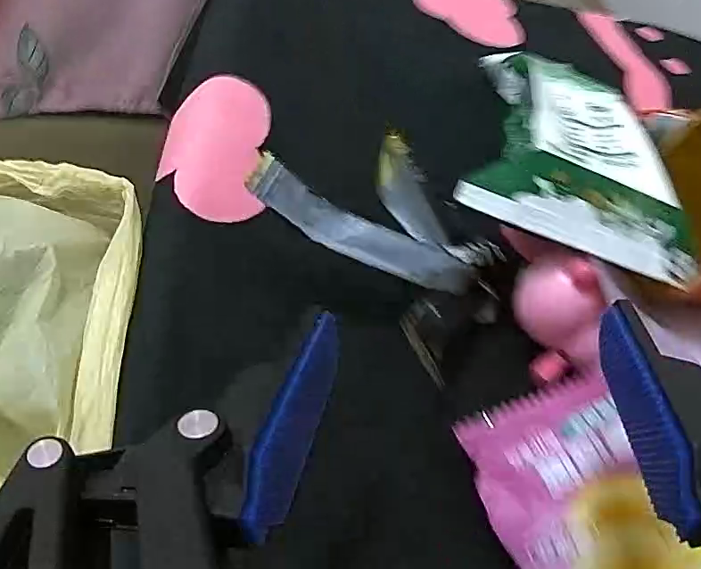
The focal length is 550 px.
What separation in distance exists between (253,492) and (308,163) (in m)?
0.170

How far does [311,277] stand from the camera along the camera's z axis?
0.192m

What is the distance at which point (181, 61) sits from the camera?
0.381 meters

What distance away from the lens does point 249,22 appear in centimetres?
27.7

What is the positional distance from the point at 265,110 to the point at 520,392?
0.160 m

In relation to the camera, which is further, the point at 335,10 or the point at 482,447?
the point at 335,10

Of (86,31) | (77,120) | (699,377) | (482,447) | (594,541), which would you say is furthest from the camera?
(77,120)

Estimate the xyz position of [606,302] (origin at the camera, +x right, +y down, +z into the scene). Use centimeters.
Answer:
(8.1, 0.8, 16.2)

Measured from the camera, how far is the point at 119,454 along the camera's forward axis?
0.083 meters

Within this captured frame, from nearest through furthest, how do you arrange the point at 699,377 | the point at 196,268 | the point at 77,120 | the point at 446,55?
the point at 699,377 → the point at 196,268 → the point at 446,55 → the point at 77,120

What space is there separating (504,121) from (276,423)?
224 mm

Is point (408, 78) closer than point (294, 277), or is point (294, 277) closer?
point (294, 277)

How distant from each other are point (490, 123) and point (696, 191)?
11.9 centimetres

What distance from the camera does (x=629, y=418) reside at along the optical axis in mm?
92

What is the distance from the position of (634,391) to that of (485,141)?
7.27 inches

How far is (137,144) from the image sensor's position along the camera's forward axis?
0.550 m

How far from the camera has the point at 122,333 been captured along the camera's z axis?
16.4cm

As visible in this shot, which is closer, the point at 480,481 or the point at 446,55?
the point at 480,481

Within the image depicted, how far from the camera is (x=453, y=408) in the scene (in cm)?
17.2

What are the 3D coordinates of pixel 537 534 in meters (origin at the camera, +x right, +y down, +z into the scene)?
(0.046, 0.070, 0.133)

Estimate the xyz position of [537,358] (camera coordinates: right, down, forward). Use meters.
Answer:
(0.064, 0.027, 0.184)

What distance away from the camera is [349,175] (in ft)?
0.735

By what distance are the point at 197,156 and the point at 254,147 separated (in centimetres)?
2.5
